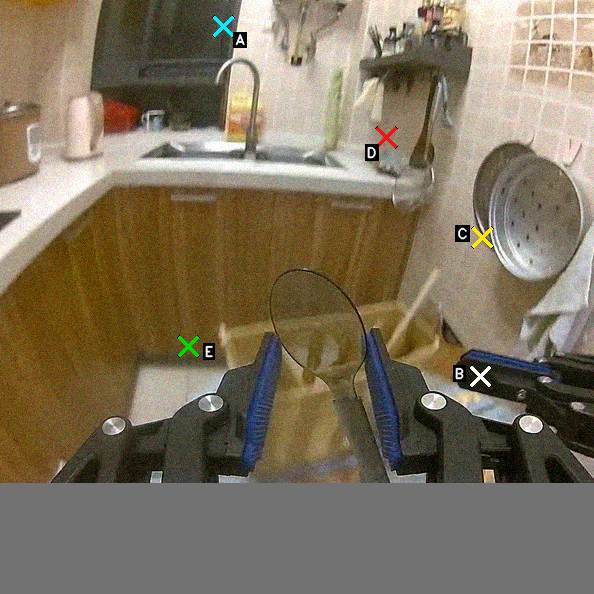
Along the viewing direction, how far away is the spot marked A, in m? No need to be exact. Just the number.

1.25

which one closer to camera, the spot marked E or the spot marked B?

spot marked B

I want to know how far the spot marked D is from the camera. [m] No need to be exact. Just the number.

1.35

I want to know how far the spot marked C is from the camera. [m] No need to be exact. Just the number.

0.78

